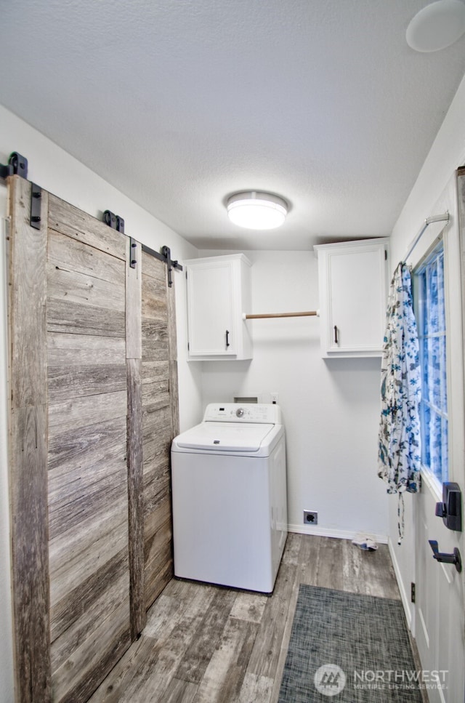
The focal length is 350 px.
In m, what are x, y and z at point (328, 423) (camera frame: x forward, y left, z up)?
(2.83, -0.78, -0.58)

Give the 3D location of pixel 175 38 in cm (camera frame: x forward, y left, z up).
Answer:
(94, 15, 84)

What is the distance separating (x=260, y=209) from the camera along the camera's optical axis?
191 centimetres

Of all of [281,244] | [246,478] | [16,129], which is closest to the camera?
[16,129]

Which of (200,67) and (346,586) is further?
(346,586)

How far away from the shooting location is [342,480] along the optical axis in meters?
2.80

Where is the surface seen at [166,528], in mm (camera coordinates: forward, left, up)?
(2283, 434, -1152)

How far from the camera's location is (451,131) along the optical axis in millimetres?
1146

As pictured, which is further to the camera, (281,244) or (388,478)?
(281,244)

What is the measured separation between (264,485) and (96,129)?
2.00m

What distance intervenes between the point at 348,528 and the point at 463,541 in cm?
205

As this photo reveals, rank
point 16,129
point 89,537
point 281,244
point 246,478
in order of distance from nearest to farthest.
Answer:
point 16,129 < point 89,537 < point 246,478 < point 281,244

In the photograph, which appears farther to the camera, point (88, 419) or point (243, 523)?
point (243, 523)

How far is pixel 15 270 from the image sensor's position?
123 cm

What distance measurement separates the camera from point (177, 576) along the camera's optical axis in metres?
2.34

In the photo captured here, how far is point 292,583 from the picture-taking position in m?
2.26

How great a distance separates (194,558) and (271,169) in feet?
7.68

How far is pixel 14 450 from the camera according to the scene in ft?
3.99

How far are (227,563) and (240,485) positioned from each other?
52 centimetres

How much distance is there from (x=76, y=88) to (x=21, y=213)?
452 millimetres

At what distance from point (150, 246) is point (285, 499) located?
7.02ft

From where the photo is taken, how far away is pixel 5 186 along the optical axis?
4.03 feet

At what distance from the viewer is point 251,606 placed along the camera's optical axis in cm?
208
